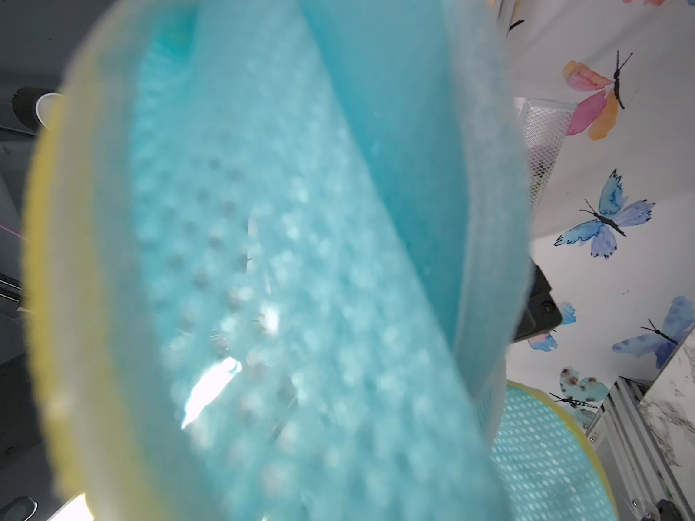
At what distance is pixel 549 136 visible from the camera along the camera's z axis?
0.335 meters

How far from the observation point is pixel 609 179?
1.520 ft

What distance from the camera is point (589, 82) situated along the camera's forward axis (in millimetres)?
432

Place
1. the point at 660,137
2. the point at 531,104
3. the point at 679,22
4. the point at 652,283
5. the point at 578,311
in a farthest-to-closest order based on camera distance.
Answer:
the point at 578,311 → the point at 652,283 → the point at 660,137 → the point at 679,22 → the point at 531,104

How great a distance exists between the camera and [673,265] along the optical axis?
464mm

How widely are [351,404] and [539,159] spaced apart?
1.284 ft

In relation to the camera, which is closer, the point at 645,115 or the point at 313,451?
the point at 313,451

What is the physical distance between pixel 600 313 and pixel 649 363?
0.123m

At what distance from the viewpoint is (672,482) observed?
392 mm

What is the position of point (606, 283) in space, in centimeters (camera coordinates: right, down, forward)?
(47.4, 4.0, 51.6)

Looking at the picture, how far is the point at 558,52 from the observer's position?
43.4 cm

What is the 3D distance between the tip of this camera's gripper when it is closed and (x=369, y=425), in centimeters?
3.1

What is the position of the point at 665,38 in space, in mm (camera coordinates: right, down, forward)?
(437, -285, 381)

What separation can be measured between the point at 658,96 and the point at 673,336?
0.382m

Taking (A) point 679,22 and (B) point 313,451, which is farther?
(A) point 679,22

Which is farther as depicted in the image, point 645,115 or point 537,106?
point 645,115

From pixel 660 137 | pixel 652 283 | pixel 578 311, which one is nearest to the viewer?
pixel 660 137

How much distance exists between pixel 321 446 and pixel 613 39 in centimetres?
61.7

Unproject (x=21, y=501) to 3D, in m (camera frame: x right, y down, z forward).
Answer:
(-0.517, 0.357, 0.486)

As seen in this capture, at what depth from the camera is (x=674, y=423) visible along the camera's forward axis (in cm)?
41.4

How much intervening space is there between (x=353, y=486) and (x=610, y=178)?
2.008ft

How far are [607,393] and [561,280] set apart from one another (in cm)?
24.9

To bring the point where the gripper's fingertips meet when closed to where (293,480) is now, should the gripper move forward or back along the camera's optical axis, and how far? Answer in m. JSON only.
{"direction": "back", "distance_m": 0.036}

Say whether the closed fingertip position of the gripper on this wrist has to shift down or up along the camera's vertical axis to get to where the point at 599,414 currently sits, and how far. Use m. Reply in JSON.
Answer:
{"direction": "down", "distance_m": 0.248}

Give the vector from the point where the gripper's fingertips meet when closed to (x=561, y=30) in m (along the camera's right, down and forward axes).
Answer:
(0.318, -0.373, 0.328)

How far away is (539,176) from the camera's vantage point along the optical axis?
35.2cm

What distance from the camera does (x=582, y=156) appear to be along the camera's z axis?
0.468 m
